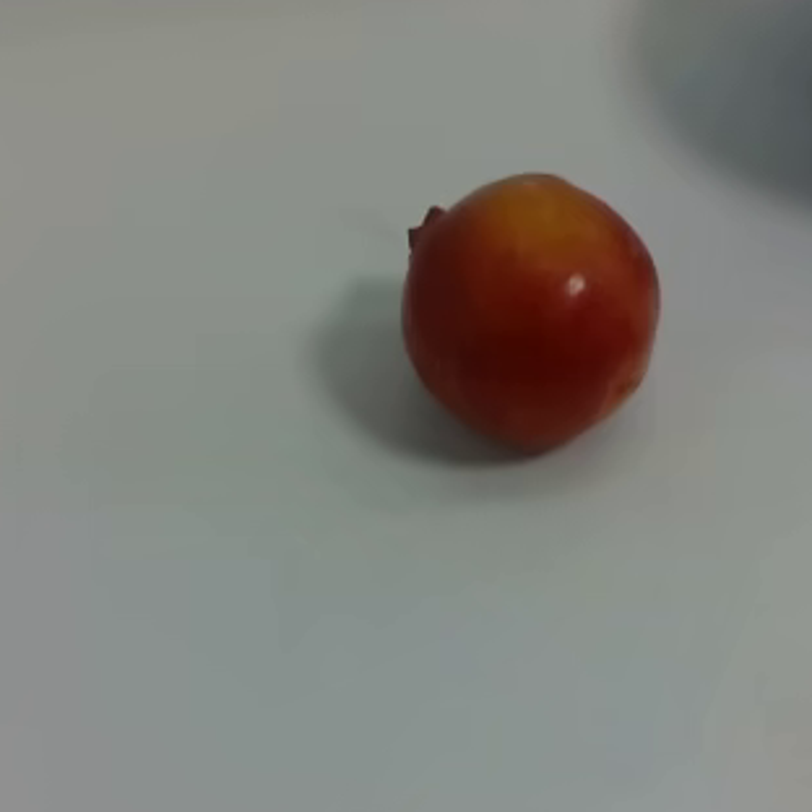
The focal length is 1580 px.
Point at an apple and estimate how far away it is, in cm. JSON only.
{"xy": [532, 313], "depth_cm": 42.5}
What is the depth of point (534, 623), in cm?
42.3
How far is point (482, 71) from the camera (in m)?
0.59
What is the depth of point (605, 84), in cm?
58.3
